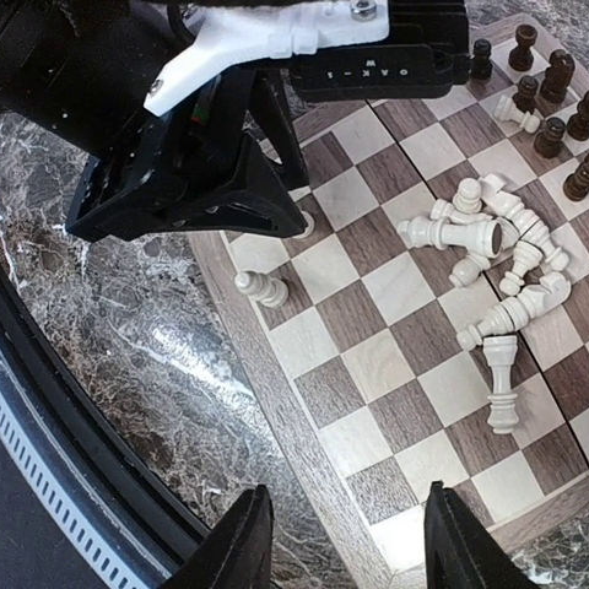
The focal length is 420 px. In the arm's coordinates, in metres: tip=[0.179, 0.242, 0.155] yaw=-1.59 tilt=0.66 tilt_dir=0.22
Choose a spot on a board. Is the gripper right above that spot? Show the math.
Board: pixel (389, 395)
Spot straight below the gripper: (390, 438)
Gap right in the picture ≈ -0.001 m
Gap up in the picture ≈ 0.023 m
Picture right, in the arm's axes = (cos(yaw), sin(yaw)) = (cos(-1.59), sin(-1.59)) = (-0.019, -1.000)
Picture up, in the arm's axes = (-sin(yaw), cos(yaw)) = (1.000, -0.019)
Move = gap right × picture right + gap up × picture up = -0.001 × (-0.019, -1.000) + 0.023 × (1.000, -0.019) = (0.023, 0.001) m
New position = tip + move = (0.179, 0.242) + (0.023, 0.001) = (0.202, 0.243) m
Length of the move = √(0.023² + 0.001²) = 0.023 m
Lined up (within 0.02 m)? 0.023 ≥ 0.02, so no
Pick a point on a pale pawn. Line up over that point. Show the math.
Pale pawn: pixel (264, 288)
Spot straight below the gripper: (390, 438)
Gap right in the picture ≈ -0.061 m
Gap up in the picture ≈ 0.077 m
Picture right, in the arm's axes = (cos(yaw), sin(yaw)) = (cos(-1.59), sin(-1.59)) = (-0.019, -1.000)
Picture up, in the arm's axes = (-sin(yaw), cos(yaw)) = (1.000, -0.019)
Move = gap right × picture right + gap up × picture up = -0.061 × (-0.019, -1.000) + 0.077 × (1.000, -0.019) = (0.078, 0.060) m
New position = tip + move = (0.179, 0.242) + (0.078, 0.060) = (0.257, 0.302) m
Length of the move = √(0.078² + 0.060²) = 0.098 m
Lined up to begin with (within 0.02 m)? 0.098 ≥ 0.02, so no
